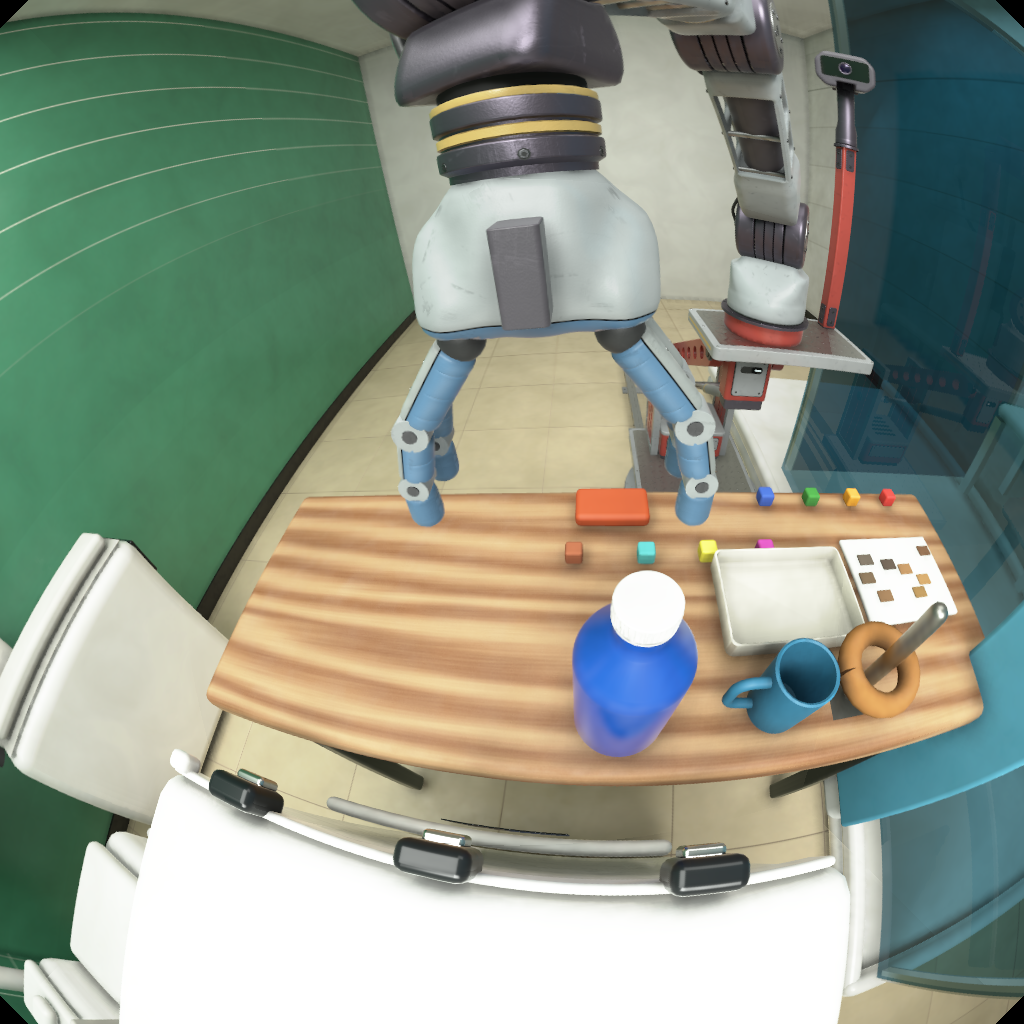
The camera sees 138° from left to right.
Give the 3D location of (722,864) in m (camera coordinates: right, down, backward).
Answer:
(0.144, 0.241, -0.194)

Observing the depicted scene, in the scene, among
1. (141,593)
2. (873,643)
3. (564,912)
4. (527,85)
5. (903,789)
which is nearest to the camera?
(527,85)

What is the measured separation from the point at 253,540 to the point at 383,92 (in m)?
3.654

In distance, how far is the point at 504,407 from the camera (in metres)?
2.283

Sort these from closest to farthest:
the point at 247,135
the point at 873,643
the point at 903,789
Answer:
the point at 873,643
the point at 903,789
the point at 247,135

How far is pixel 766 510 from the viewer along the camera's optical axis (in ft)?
1.748

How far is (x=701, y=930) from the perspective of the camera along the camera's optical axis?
17.7cm

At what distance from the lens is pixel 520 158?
0.309 feet

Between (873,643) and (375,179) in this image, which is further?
(375,179)

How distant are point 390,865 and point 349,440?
2.308 m

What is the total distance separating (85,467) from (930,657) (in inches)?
82.40

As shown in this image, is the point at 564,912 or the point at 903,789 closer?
the point at 564,912

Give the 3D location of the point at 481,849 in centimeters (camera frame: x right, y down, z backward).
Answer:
(-6.3, 69.3, -67.8)

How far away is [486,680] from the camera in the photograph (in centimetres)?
42.8

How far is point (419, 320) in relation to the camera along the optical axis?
14.4cm

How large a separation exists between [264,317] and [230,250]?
42.5 cm

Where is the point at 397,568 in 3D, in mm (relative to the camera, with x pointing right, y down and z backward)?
(-154, 76, -555)

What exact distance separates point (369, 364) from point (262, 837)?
3136 millimetres

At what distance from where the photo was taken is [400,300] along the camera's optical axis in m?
3.389

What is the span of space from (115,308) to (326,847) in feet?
5.876

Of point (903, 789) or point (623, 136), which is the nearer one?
point (903, 789)

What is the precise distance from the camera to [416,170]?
2737 mm

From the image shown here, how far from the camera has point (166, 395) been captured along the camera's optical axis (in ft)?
4.161
